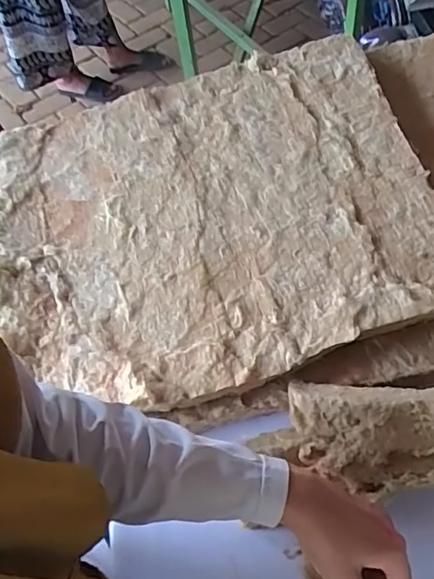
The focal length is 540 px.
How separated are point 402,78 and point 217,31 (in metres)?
1.768

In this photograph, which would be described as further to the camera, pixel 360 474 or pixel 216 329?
pixel 216 329

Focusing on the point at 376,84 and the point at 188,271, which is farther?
the point at 376,84

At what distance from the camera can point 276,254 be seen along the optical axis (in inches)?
24.38

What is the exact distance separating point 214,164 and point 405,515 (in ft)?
1.545

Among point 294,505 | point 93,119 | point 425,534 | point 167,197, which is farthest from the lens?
point 93,119

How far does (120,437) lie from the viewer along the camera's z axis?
1.288ft

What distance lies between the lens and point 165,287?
61.9 cm

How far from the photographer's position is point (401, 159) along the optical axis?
2.194ft

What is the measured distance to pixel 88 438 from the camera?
389mm

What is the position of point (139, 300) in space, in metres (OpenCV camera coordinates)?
(-0.087, 0.012, 0.614)

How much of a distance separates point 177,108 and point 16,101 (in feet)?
4.942

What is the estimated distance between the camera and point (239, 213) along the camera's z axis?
66.2 cm

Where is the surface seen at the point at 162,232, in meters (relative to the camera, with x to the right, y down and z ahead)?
(-0.065, -0.069, 0.657)

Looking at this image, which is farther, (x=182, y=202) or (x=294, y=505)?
(x=182, y=202)

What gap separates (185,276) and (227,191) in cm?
13.9

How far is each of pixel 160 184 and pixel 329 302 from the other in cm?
28.2

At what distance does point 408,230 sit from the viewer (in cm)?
60.9

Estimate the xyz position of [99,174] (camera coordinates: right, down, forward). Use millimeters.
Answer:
(-157, -154, 731)

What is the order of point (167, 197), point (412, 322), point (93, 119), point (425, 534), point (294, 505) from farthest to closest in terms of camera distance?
1. point (93, 119)
2. point (167, 197)
3. point (412, 322)
4. point (425, 534)
5. point (294, 505)

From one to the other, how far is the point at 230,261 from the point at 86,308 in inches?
6.77

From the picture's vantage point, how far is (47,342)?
0.600m

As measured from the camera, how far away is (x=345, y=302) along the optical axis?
22.20 inches
